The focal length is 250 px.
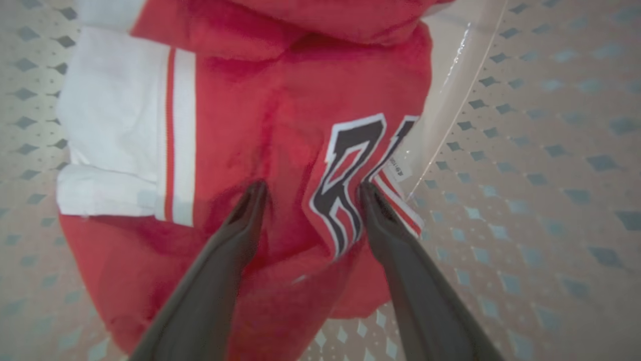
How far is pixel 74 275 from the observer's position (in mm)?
109

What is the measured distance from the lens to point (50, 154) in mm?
122

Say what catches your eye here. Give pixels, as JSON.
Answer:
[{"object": "clothing", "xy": [280, 100]}]

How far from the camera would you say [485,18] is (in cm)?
11.7

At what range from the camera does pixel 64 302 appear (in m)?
0.098

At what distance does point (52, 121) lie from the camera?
0.120 m

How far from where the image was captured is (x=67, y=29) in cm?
11.2

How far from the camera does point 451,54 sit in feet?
0.425

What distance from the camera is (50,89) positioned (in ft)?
0.378
